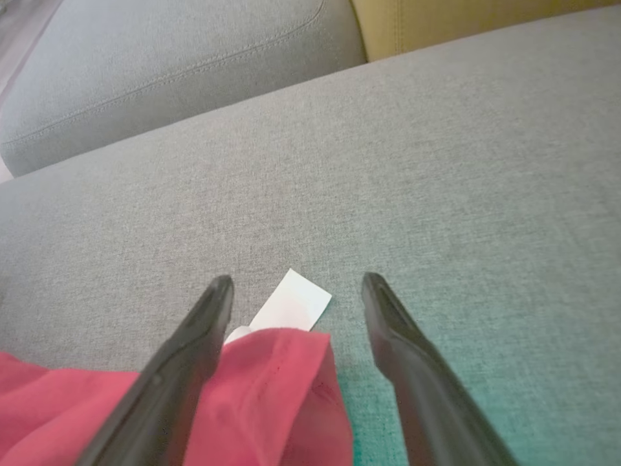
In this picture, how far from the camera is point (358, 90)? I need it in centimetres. around 23.5 cm
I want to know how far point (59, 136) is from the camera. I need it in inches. around 16.7 in
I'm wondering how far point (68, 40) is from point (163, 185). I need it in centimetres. around 43.2 cm
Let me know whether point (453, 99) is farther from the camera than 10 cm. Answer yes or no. yes
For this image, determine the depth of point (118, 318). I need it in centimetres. around 16.5 cm
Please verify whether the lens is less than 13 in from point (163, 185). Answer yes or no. yes
